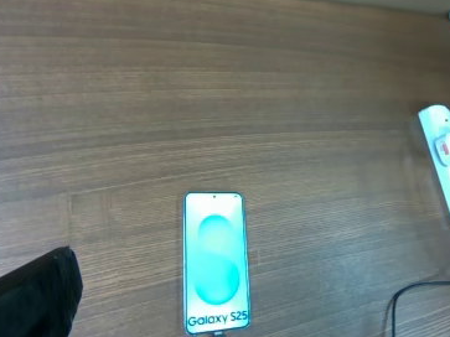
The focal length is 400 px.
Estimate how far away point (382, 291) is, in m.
0.520
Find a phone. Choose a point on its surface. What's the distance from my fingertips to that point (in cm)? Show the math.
Where the fingertips would meet: at (277, 269), depth ≈ 9.5 cm
Phone: at (215, 231), depth ≈ 44.8 cm
Forward = object depth − fingertip depth = 44.8 − 9.5 = 35.3 cm
Right of the fingertips ≈ -7.3 cm
Down from the fingertips ≈ 8.2 cm
Straight-line distance = √(forward² + right² + down²) = √(35.3² + (-7.3)² + 8.2²) = 37.0 cm
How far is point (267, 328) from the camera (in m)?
0.439
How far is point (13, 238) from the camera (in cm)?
36.7
